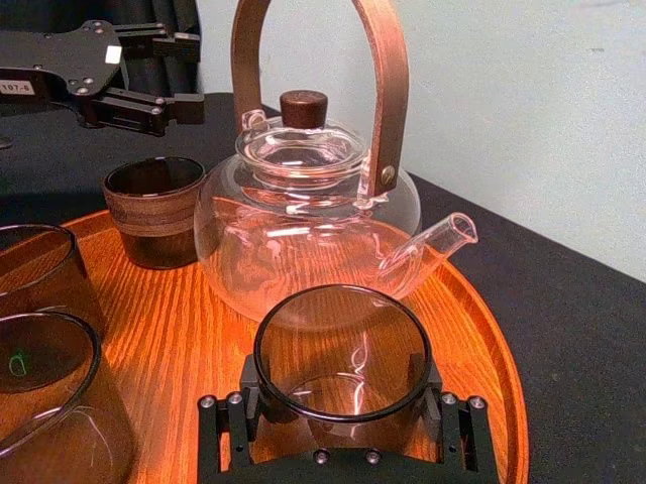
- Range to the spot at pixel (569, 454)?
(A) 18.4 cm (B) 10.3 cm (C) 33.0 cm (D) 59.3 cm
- A
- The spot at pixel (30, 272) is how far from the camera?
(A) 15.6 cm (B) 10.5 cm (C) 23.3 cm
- C
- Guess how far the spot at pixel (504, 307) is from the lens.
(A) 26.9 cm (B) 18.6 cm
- A
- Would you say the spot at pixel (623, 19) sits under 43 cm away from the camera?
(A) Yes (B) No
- A
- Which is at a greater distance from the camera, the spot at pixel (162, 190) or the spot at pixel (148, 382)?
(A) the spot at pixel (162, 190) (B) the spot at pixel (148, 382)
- A
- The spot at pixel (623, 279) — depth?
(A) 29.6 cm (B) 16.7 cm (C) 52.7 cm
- A
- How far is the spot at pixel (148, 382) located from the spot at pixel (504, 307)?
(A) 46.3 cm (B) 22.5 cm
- B
